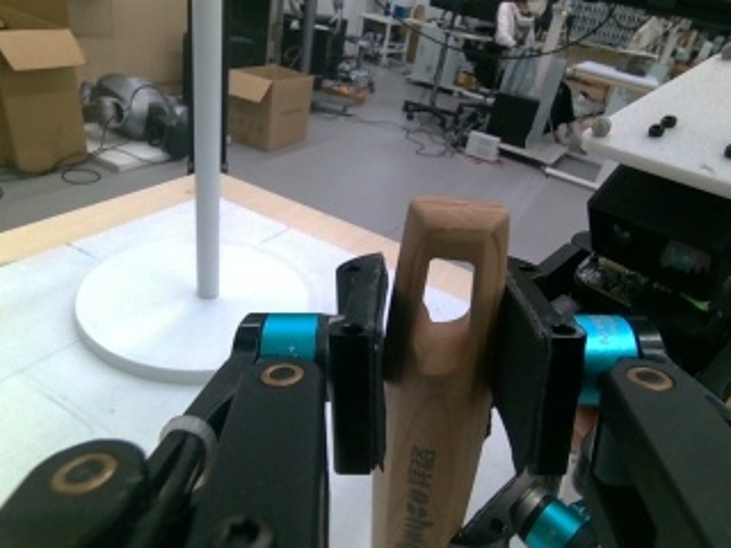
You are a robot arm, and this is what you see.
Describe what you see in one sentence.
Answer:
A black gripper with teal parts holds a wooden piece with a slot near its end above a white tabletop, with a white pole on a base to the left and a cluttered lab with cardboard boxes behind.
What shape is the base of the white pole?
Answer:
Round, like a flat disc.
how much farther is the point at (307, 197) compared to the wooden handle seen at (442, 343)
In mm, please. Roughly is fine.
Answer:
Just about 2151 millimetres.
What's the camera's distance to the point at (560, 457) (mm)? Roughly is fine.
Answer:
Roughly 78 millimetres.
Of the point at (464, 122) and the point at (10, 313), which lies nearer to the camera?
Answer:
The point at (10, 313), it seems.
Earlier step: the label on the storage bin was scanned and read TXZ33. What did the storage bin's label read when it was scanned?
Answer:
TXZ33
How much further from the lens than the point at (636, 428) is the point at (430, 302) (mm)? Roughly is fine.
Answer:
The point at (430, 302) is farther by 469 millimetres.
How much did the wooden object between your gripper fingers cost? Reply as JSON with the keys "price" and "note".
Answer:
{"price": null, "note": "The price can't be told from the photo."}
